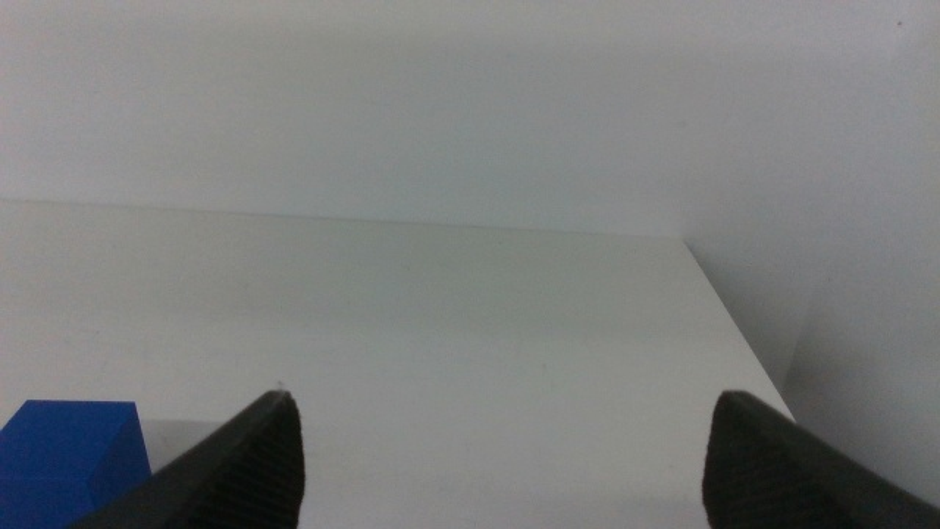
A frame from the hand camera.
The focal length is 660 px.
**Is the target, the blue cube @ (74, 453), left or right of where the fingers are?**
Left.

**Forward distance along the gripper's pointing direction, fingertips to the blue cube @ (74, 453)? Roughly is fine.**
13 cm.

